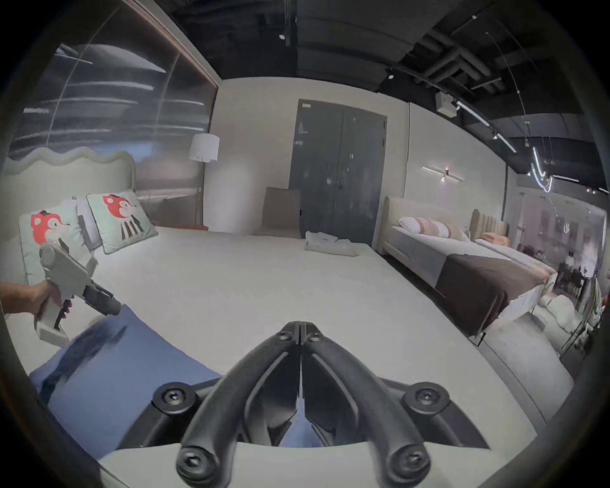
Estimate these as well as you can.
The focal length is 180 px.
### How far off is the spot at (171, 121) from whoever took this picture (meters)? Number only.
1.367

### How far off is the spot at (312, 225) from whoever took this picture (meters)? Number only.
2.787

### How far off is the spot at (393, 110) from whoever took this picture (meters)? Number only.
2.270

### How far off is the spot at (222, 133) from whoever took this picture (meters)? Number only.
2.271

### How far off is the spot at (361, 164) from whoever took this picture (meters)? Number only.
2.547

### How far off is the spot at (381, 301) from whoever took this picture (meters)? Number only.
0.544

